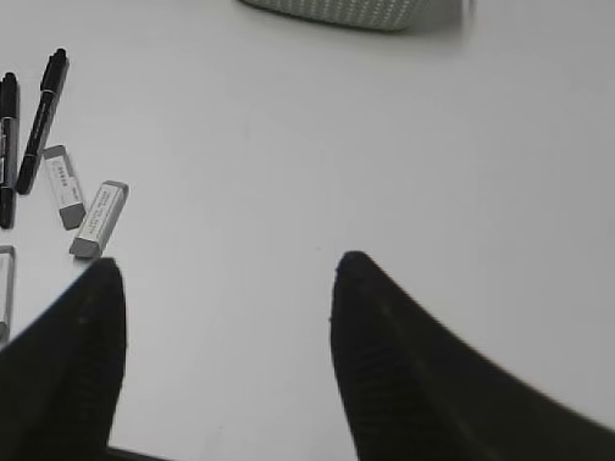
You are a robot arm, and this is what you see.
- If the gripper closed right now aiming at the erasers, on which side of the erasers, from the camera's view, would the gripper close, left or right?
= right
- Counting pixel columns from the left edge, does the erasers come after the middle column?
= no
